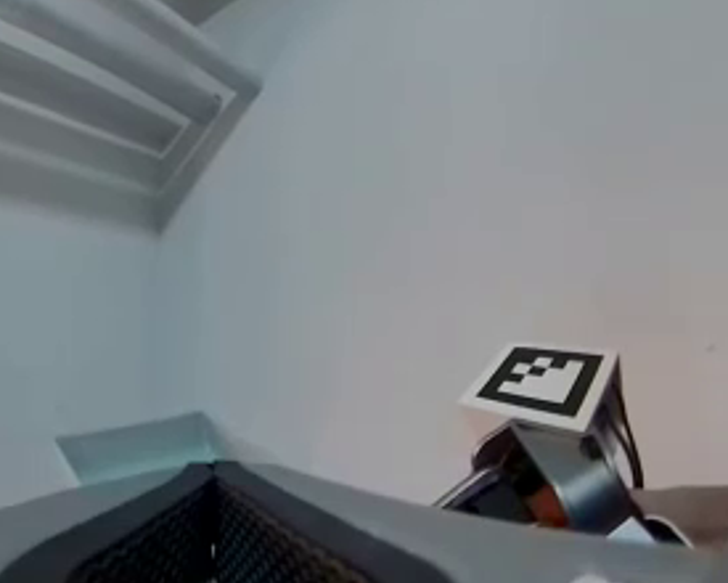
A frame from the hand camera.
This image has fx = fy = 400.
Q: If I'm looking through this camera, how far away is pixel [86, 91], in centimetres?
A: Around 107 cm.
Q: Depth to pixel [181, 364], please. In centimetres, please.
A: Around 130 cm.
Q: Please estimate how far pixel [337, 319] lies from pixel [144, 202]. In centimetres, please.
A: Around 94 cm.
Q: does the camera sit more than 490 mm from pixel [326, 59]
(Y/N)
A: Y.
